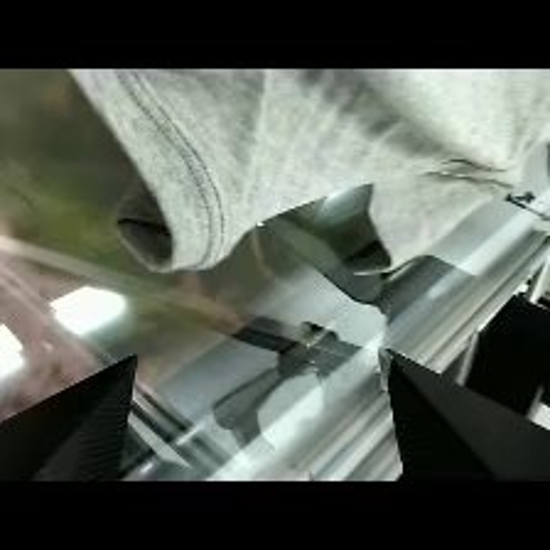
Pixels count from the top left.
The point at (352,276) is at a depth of 392 mm.
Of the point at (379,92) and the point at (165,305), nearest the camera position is the point at (379,92).
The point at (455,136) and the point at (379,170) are 36 mm apart.
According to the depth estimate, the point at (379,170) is 267 mm from the camera.
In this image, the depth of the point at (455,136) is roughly 248 mm.
